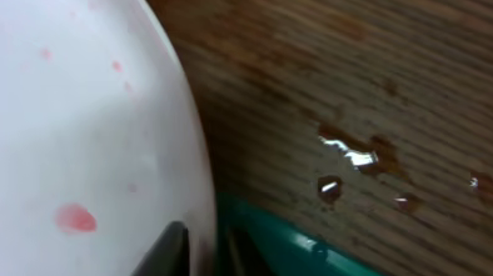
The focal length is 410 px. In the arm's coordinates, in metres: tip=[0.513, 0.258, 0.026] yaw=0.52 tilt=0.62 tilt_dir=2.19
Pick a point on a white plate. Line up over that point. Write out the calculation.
White plate: at (14, 149)
Going straight down, the gripper lands at: (208, 234)
Gap right in the picture ≈ -0.060 m
Gap up in the picture ≈ 0.024 m
Picture right, in the arm's axes = (cos(yaw), sin(yaw)) = (cos(0.52), sin(0.52)) = (0.868, 0.497)
Picture up, in the arm's axes = (-sin(yaw), cos(yaw)) = (-0.497, 0.868)
Move = gap right × picture right + gap up × picture up = -0.060 × (0.868, 0.497) + 0.024 × (-0.497, 0.868) = (-0.064, -0.009) m
Goal = tip + move = (0.513, 0.258) + (-0.064, -0.009) = (0.449, 0.249) m
Distance to move = √((-0.064)² + (-0.009)²) = 0.065 m
Lined up before the move (within 0.02 m)? 0.065 ≥ 0.02, so no
